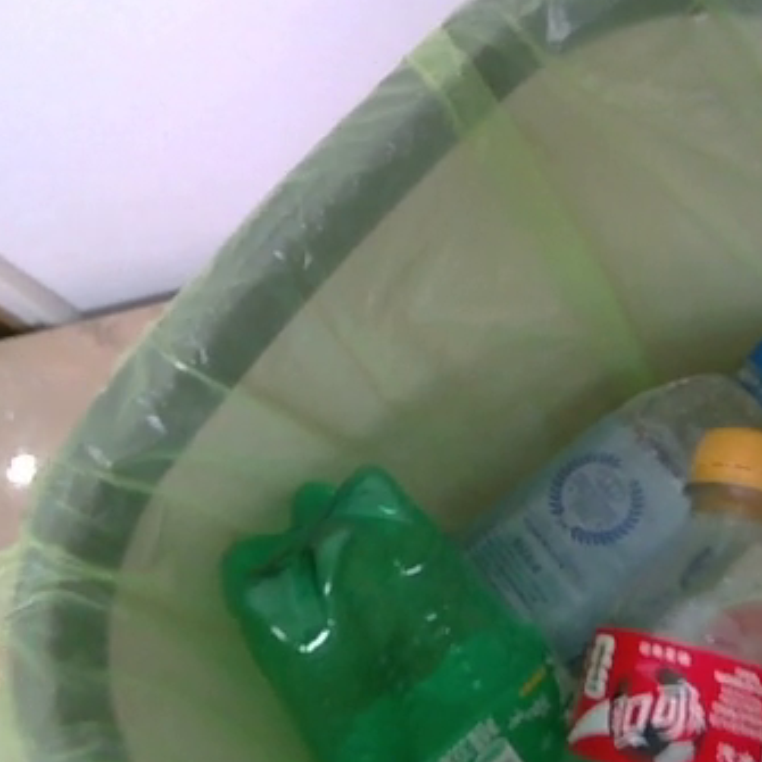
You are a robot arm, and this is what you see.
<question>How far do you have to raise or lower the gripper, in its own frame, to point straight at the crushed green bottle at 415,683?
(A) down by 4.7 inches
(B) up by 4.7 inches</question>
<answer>(A) down by 4.7 inches</answer>
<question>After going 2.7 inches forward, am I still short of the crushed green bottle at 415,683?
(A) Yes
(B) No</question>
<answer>(A) Yes</answer>
